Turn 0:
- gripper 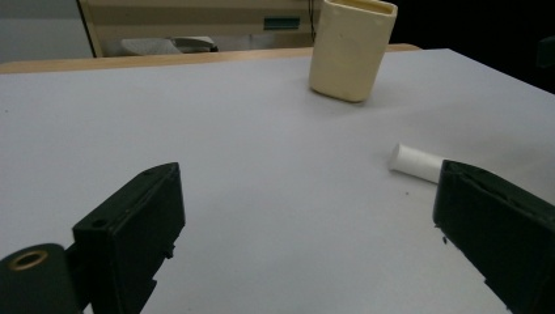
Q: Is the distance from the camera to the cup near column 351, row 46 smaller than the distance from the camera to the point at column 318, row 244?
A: no
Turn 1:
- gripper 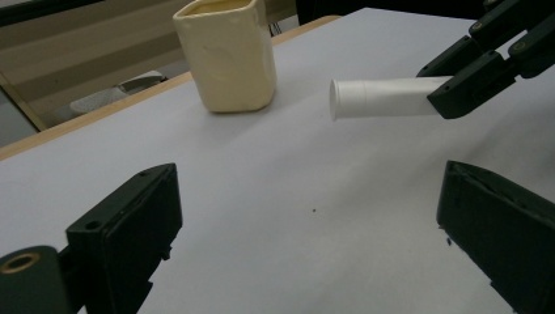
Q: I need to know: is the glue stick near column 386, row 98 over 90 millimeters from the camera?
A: yes
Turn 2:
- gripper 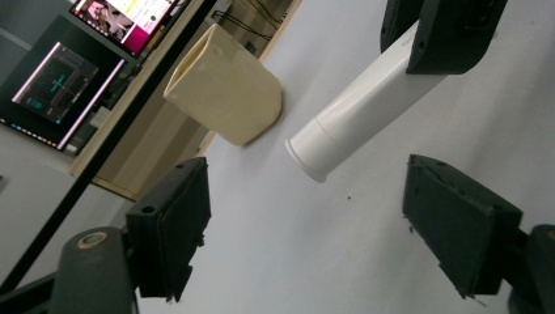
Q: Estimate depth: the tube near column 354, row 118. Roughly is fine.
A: about 116 millimeters
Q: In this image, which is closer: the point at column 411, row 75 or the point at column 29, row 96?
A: the point at column 411, row 75
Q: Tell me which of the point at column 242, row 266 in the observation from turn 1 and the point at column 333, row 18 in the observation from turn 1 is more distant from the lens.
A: the point at column 333, row 18 in the observation from turn 1
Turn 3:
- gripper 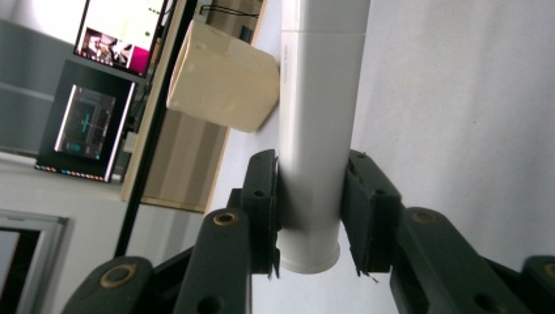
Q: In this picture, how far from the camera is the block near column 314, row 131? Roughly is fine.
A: about 84 millimeters
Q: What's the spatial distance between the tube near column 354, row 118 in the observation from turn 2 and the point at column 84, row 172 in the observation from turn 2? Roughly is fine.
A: about 1165 millimeters
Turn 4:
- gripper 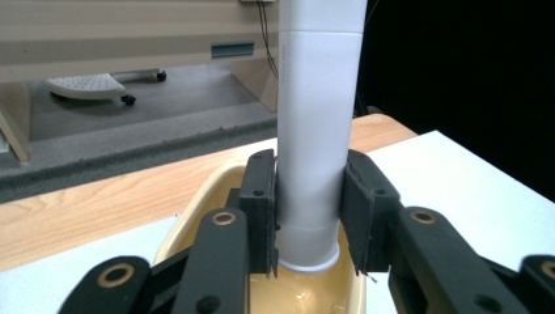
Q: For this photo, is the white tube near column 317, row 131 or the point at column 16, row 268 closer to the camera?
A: the white tube near column 317, row 131
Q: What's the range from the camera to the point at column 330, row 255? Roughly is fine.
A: about 103 millimeters
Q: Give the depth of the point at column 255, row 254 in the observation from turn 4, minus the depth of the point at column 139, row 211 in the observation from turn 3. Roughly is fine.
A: -1239 millimeters
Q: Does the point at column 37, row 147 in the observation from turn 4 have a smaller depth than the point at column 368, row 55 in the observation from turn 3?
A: no
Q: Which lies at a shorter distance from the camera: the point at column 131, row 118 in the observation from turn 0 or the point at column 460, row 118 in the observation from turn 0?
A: the point at column 131, row 118 in the observation from turn 0
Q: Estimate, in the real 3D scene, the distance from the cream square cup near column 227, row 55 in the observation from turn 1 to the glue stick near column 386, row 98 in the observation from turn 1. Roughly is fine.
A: about 169 millimeters
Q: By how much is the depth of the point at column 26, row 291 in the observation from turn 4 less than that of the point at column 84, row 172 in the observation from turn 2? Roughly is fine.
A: 826 millimeters
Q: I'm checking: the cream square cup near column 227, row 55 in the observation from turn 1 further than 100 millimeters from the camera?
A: yes
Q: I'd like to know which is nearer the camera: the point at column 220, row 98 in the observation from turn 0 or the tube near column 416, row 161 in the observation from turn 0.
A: the tube near column 416, row 161 in the observation from turn 0
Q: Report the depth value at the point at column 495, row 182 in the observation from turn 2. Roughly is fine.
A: about 134 millimeters
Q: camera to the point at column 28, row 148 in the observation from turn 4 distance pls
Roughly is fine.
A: about 1162 millimeters
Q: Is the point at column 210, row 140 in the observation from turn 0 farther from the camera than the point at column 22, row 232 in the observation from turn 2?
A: no
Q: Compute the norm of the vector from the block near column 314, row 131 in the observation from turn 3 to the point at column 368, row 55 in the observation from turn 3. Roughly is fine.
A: about 151 millimeters
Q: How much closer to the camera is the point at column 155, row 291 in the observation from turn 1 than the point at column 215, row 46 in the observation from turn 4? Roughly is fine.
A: 1073 millimeters
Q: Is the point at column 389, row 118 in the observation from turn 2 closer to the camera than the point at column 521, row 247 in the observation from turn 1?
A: no
